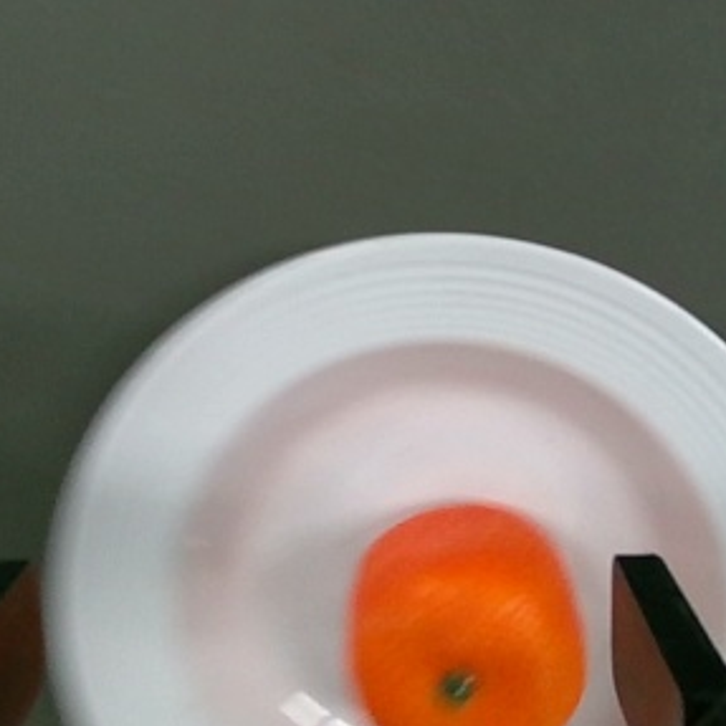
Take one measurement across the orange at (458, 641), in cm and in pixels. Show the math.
Physical size ≈ 6.3 cm
Opposite edges: (349, 669), (577, 612)
Size in the image = √((577 − 349)² + (669 − 612)²) = 235 px
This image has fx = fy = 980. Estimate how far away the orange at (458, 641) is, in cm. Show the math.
Distance from the camera = focal length × physical size ÷ size in the image = 980 × 6.3 ÷ 235 = 26.3 cm
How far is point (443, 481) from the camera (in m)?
0.300
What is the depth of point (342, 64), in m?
0.295
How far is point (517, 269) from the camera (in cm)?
26.7
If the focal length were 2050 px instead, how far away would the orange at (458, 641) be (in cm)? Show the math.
Distance from the camera = focal length × physical size ÷ size in the image = 2050 × 6.3 ÷ 235 = 55.0 cm
